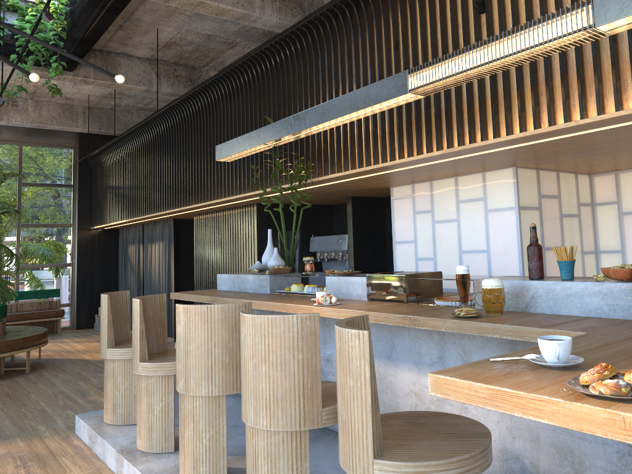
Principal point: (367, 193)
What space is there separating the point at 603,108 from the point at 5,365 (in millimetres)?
8226

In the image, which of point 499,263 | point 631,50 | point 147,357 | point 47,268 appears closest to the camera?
point 631,50

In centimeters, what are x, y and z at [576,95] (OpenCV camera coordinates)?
(121, -56, 318)

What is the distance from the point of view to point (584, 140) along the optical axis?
3.56m

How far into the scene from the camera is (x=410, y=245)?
5.59m

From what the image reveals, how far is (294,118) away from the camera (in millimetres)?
4316

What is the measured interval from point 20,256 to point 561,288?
37.1 ft

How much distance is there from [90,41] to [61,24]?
0.42 meters

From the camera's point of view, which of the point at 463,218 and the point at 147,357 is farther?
the point at 463,218

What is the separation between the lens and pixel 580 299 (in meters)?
2.43

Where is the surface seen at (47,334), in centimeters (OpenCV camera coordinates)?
(-431, 190, 738)

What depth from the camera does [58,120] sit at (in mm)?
10611

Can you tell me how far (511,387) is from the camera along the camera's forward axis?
4.17 feet

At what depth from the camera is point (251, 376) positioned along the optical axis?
2.39m

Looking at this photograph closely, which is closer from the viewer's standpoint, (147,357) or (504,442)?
(504,442)

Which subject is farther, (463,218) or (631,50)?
(463,218)

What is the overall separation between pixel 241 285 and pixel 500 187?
8.06ft

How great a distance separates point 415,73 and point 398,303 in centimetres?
139

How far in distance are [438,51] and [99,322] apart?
9507 millimetres

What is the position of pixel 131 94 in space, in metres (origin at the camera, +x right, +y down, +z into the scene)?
(-4.46, -1.85, 10.30)

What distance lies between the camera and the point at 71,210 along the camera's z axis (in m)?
11.4

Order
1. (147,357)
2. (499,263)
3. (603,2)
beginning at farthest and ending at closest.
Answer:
(499,263) > (147,357) > (603,2)

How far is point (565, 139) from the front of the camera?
3509 mm
